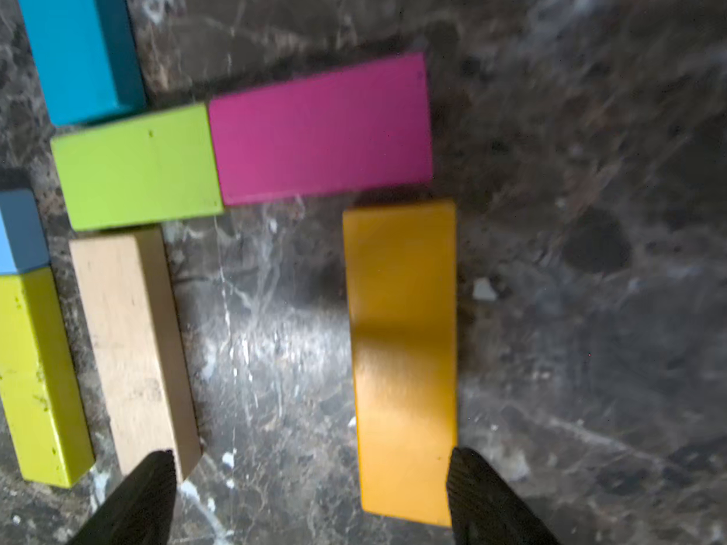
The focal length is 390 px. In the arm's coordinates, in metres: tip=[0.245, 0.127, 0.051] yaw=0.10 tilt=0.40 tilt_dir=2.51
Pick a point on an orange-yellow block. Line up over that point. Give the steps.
Orange-yellow block: pixel (402, 357)
Going straight down, the gripper lands at: (346, 377)
Error right in the image ≈ 0.019 m
Error up in the image ≈ 0.018 m
Image right, in the arm's axes = (cos(yaw), sin(yaw)) = (cos(0.10), sin(0.10)) = (0.995, 0.100)
Image up, in the arm's axes = (-sin(yaw), cos(yaw)) = (-0.100, 0.995)
Move = error right × image right + error up × image up = 0.019 × (0.995, 0.100) + 0.018 × (-0.100, 0.995) = (0.017, 0.020) m
Goal = tip + move = (0.245, 0.127) + (0.017, 0.020) = (0.262, 0.147) m
Distance to move = √(0.017² + 0.020²) = 0.026 m
Lined up before moving (within 0.02 m)? 0.026 ≥ 0.02, so no
